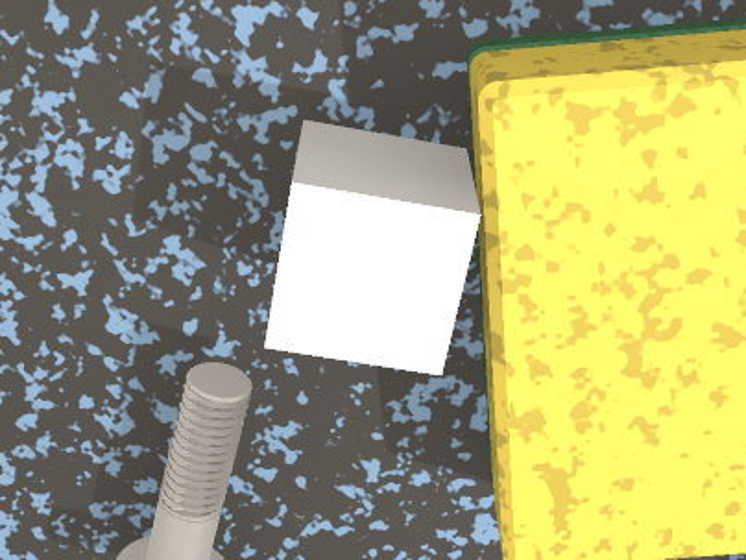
(1) Which way is the sponge located at (x=667, y=274) from the gripper, left or right?
Solution: right
(2) What's the along-axis gap between the gripper tips and the bolt located at (x=198, y=466) (cm)?
Solution: 7.1 cm
(3) Give the depth of the cube located at (x=373, y=248) relative to the camera. Give it in cm.
Solution: 16.4 cm
(4) The spot at pixel (x=329, y=132): how do the jaws need to move on all three axes to get there (cm)?
Solution: right by 0.2 cm, up by 0.8 cm, forward by 8.4 cm
(5) Follow the gripper's pointing line: does it get within 2.9 cm of the bolt located at (x=198, y=466)? Write 1 for yes and 0 for no.
Solution: 0
(6) Should the TCP slide left or right to align with the cube located at (x=373, y=248)?
Solution: right
(7) Please estimate how far the sponge located at (x=667, y=274) lies ahead of the gripper tips along its pointing axis. Give it in cm.
Solution: 6.3 cm
(8) Given the gripper's current pointing direction, how far ahead of the fingertips is the spot at pixel (x=643, y=278) (cm)?
Solution: 6.3 cm
